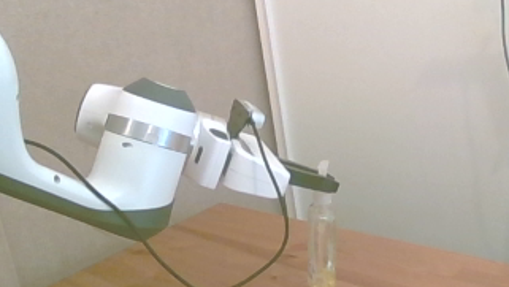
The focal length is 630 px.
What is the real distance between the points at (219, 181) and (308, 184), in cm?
14.4
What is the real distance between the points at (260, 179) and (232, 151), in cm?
4.9
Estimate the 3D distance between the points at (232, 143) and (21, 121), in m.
0.275
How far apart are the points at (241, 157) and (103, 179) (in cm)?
16.1
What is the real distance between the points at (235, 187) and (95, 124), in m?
0.179
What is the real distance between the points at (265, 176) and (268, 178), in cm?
0.4
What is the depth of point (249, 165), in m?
0.755
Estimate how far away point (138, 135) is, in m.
0.678
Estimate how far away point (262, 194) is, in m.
0.764
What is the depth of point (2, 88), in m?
0.536
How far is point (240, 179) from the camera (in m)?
0.757
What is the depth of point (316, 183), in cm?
86.8
